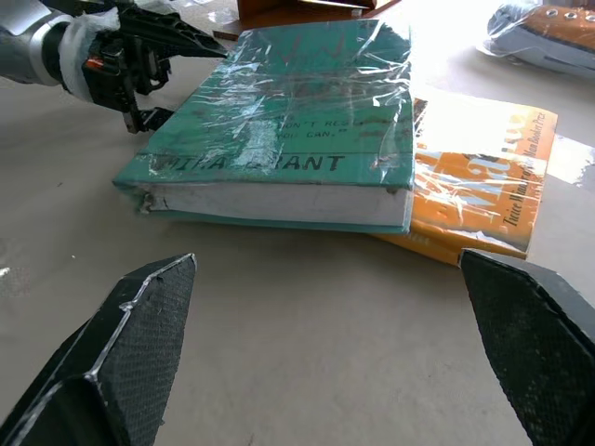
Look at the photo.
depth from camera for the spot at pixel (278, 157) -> 0.195 m
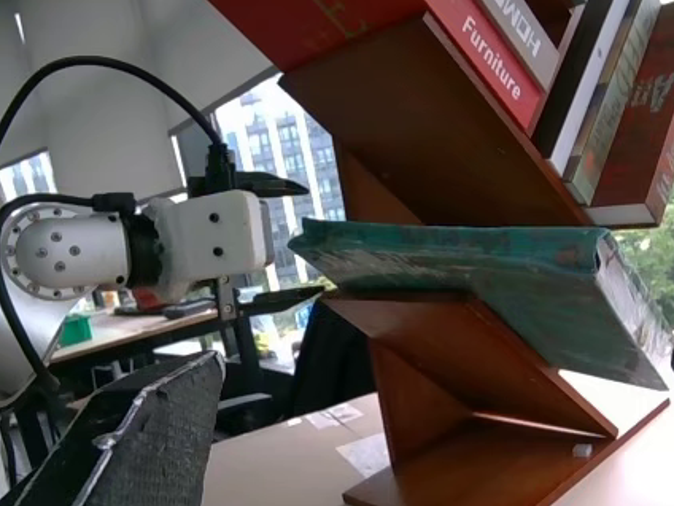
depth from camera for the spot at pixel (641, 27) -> 0.420 m
